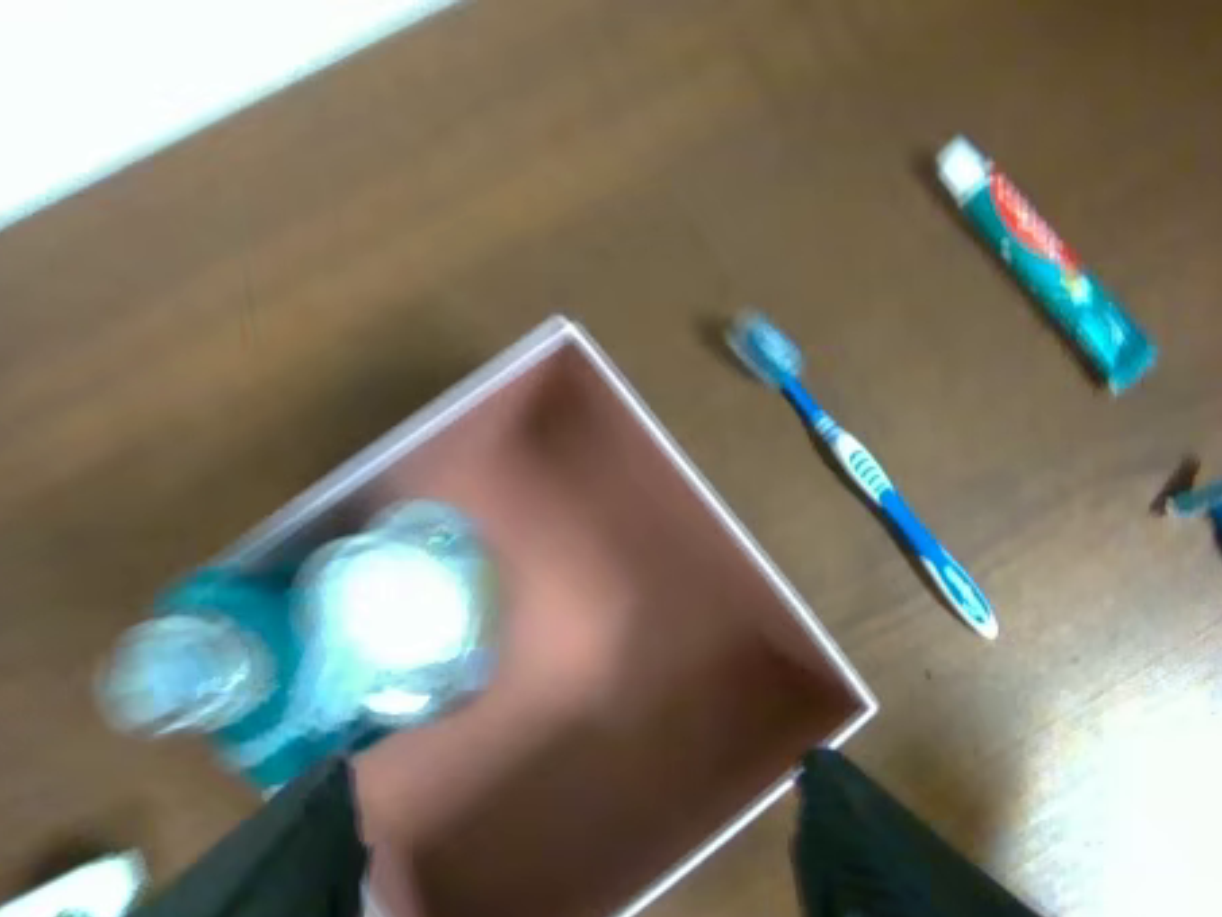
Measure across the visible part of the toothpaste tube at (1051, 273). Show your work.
Real span ≈ 15.1 cm
Opposite edges: (944, 146), (1139, 377)
Span in pixels = √((1139 − 944)² + (377 − 146)²) = 302 px
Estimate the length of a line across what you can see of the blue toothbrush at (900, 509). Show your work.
Real span ≈ 19.1 cm
Opposite edges: (736, 317), (997, 622)
Span in pixels = √((997 − 736)² + (622 − 317)²) = 401 px
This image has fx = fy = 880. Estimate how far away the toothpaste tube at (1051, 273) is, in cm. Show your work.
Distance = focal length × real span ÷ span in pixels = 880 × 15.1 ÷ 302 = 44.0 cm
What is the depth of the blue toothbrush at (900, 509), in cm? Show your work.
Distance = focal length × real span ÷ span in pixels = 880 × 19.1 ÷ 401 = 41.9 cm
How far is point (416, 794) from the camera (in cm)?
40.1
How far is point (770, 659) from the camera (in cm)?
41.2
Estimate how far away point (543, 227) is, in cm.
46.2
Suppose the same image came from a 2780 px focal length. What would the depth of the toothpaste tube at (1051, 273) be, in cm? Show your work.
Distance = focal length × real span ÷ span in pixels = 2780 × 15.1 ÷ 302 = 139.0 cm
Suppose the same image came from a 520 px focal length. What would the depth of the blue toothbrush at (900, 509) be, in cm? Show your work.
Distance = focal length × real span ÷ span in pixels = 520 × 19.1 ÷ 401 = 24.8 cm
